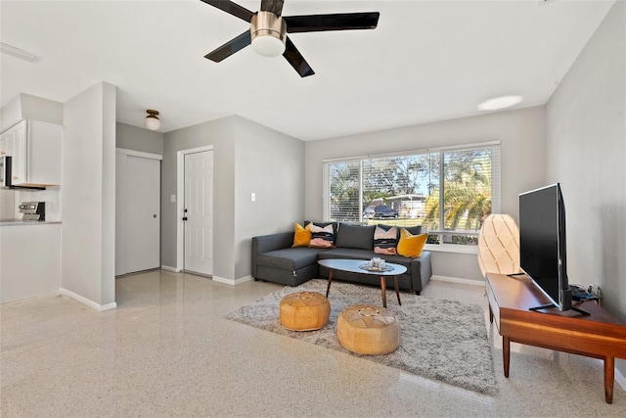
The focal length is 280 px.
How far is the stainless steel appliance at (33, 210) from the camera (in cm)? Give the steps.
Opposite edges: (18, 211), (45, 211)
Real size ≈ 35.3 cm
Apparent size = 45 - 18 = 27 px
Depth = focal length · real size / apparent size = 280 · 35.3 / 27 = 366.1 cm
